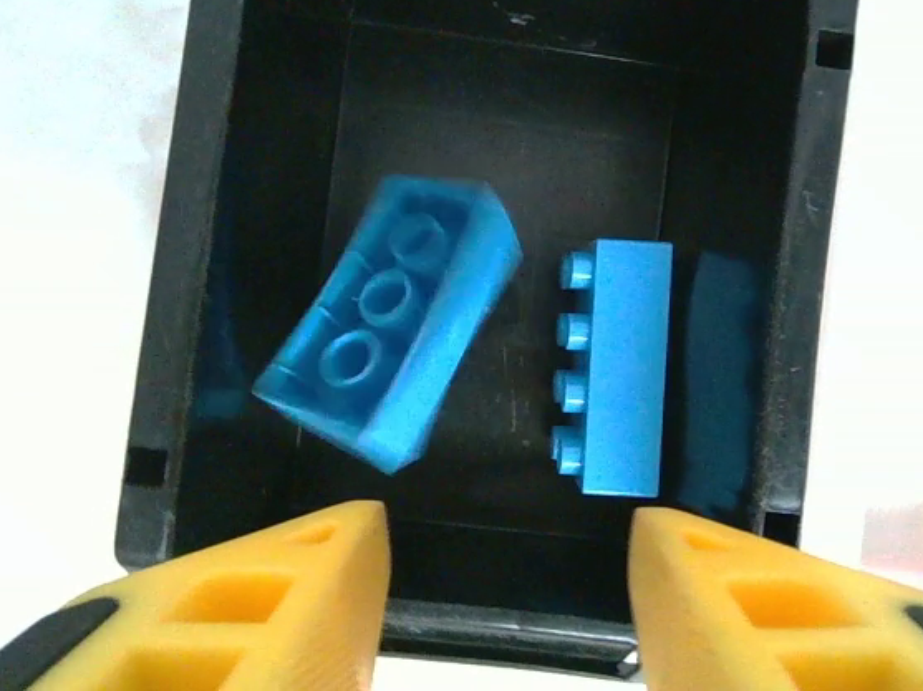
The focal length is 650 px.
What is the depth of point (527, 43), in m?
0.193
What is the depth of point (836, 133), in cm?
12.1
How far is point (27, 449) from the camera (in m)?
0.185
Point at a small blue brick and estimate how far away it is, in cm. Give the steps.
Location: (610, 391)
Opposite edges: (602, 495), (617, 240)
Size in the image = sqrt((617 - 602)**2 + (495 - 240)**2) = 255 px
Physical size ~ 6.2 cm
Distance = focal length * physical size / size in the image = 650 * 6.2 / 255 = 15.8 cm
